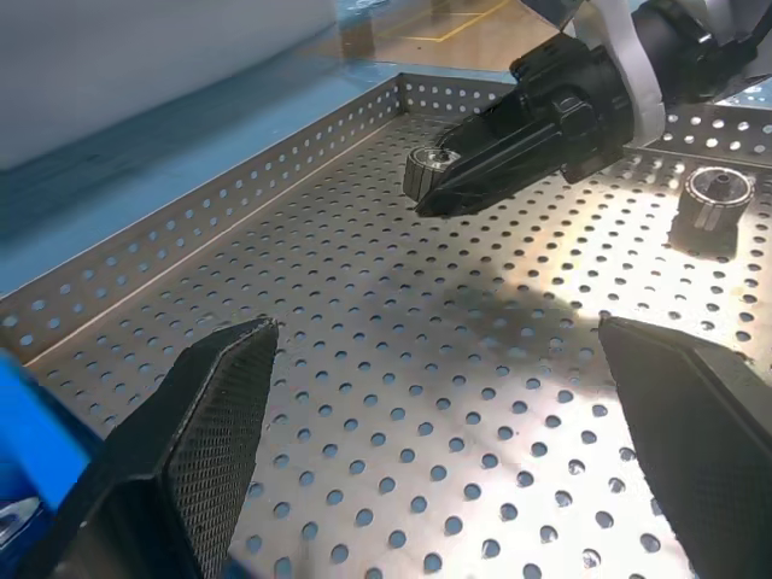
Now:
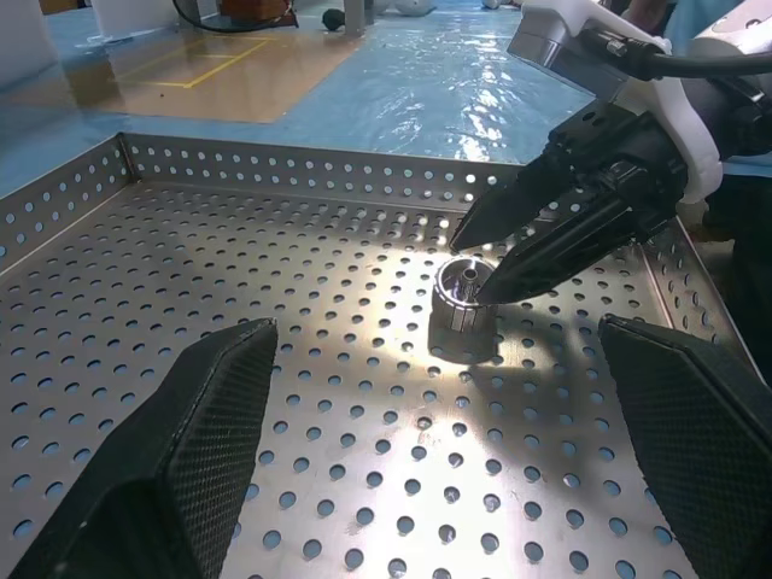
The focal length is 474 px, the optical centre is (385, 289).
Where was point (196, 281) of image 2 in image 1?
hidden
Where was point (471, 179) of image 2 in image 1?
[718, 124]
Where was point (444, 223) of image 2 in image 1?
[680, 169]
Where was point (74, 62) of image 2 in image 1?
[347, 21]
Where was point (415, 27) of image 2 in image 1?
out of view
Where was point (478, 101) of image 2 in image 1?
hidden
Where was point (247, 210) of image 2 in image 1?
hidden
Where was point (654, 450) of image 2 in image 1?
on the gripper
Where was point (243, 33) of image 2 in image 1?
out of view
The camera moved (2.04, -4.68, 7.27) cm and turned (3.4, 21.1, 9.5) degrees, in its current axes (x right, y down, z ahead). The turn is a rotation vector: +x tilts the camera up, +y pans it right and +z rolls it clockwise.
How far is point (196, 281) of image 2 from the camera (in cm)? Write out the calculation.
Match in image 1: hidden, so can't triangulate
Estimated depth ≈ 27.8 cm
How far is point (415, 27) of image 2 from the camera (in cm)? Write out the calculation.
Match in image 1: out of view, so can't triangulate
Estimated depth ≈ 91.0 cm
